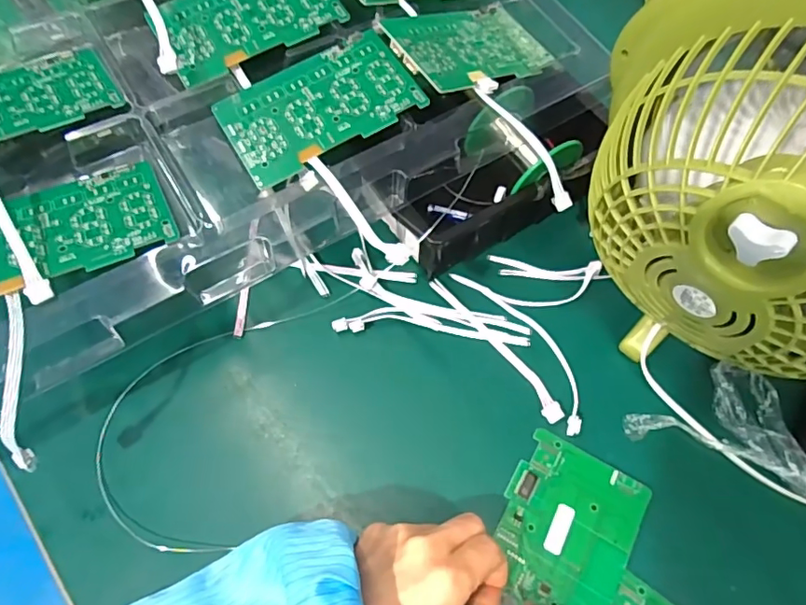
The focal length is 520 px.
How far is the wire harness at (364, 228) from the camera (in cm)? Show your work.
Edge pixels: (306, 161), (406, 262)
Actual size ≈ 8.7 cm
Apparent size = √((406 - 306)² + (262 - 161)²) = 142 px
Depth = focal length · actual size / apparent size = 520 · 8.7 / 142 = 31.9 cm
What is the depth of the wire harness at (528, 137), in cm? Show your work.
Edge pixels: (476, 72), (570, 207)
Actual size ≈ 11.7 cm
Apparent size = √((570 - 476)² + (207 - 72)²) = 165 px
Depth = focal length · actual size / apparent size = 520 · 11.7 / 165 = 36.9 cm
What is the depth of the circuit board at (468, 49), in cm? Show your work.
Edge pixels: (380, 20), (554, 60)
Actual size ≈ 13.7 cm
Apparent size = √((554 - 380)² + (60 - 20)²) = 179 px
Depth = focal length · actual size / apparent size = 520 · 13.7 / 179 = 39.8 cm
